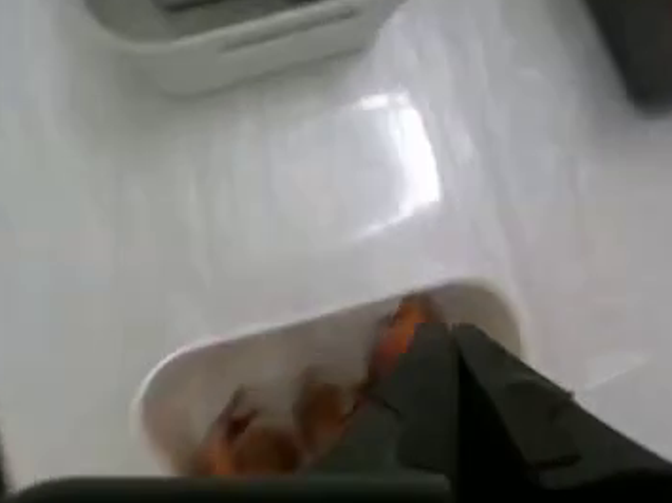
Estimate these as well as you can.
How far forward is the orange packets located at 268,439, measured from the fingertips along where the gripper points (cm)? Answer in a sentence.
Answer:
Looking down the gripper's axis, the fingertips are behind the orange packets located at 268,439 by 11.7 centimeters.
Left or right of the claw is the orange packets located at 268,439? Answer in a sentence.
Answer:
Relative to my fingers, the orange packets located at 268,439 is on my left.
